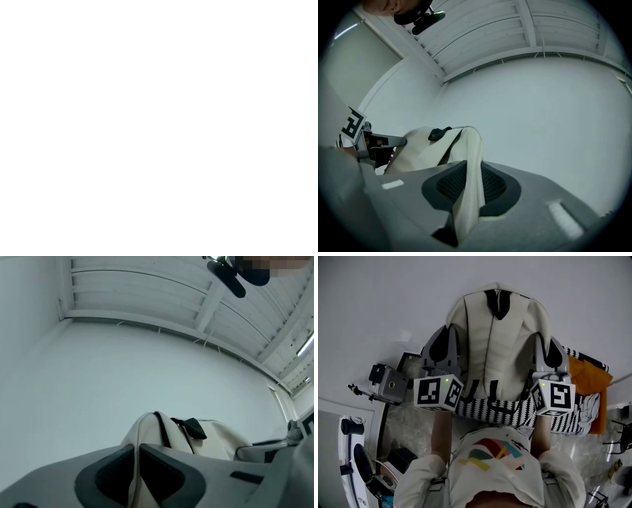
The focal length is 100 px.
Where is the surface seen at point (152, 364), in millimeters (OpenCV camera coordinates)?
(-36, -167, 971)

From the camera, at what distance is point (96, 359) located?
31.40 inches

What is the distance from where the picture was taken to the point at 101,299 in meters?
1.093

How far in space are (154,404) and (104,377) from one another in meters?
0.420

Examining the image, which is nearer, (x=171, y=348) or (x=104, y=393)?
(x=104, y=393)

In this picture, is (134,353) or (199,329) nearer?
(134,353)

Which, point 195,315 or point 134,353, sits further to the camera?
point 195,315

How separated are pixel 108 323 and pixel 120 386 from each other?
1.089 metres

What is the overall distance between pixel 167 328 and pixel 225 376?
3.144 ft

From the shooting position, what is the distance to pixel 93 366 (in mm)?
745

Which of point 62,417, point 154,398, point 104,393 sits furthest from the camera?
point 154,398

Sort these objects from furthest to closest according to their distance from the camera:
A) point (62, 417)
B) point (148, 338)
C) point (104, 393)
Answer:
point (148, 338)
point (104, 393)
point (62, 417)

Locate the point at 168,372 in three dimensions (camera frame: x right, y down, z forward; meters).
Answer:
(0.107, -0.082, 0.962)

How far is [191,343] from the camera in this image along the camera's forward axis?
1521 mm

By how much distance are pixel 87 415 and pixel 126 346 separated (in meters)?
0.771

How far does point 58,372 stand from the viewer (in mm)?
590

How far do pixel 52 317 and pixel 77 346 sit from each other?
65.6cm

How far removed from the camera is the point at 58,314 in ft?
2.860

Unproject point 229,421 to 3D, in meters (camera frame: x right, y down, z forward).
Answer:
(0.657, 0.330, 0.837)

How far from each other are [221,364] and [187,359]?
0.635 m

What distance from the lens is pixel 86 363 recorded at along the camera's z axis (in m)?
0.741

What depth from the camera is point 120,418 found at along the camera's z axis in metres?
0.568

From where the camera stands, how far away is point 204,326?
1362mm
